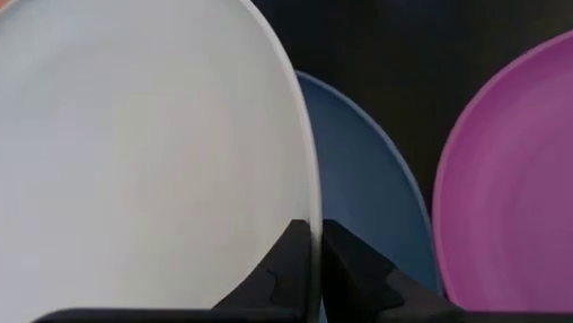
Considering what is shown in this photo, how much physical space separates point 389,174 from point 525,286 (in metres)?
0.07

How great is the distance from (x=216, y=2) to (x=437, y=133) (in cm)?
12.3

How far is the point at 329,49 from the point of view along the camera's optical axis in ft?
0.76

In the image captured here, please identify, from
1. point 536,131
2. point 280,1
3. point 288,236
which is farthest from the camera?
point 280,1

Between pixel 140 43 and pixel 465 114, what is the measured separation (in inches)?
5.69

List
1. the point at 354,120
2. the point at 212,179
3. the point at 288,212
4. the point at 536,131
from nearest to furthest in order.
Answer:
the point at 288,212
the point at 212,179
the point at 536,131
the point at 354,120

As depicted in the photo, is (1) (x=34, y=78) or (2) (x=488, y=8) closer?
(1) (x=34, y=78)

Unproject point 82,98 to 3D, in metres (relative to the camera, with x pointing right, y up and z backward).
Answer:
(-0.096, 0.030, -0.170)

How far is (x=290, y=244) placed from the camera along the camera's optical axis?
3.40 inches

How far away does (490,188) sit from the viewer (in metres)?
0.15

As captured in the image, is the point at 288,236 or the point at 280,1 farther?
the point at 280,1

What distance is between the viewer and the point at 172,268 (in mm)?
143

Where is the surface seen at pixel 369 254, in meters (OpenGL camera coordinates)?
(0.018, -0.021, -0.081)

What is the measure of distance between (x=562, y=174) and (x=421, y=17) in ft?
0.39

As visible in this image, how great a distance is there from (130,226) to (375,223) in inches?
4.38

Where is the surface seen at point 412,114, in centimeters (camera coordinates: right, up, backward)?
(6.7, 2.5, -19.7)

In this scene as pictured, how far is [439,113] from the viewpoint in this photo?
19.2cm

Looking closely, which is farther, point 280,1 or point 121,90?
point 280,1

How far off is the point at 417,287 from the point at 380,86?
6.30 inches

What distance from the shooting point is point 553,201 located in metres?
0.16

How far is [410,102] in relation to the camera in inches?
7.88

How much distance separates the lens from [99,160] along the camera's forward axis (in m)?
0.16

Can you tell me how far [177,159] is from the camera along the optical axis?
0.493 ft
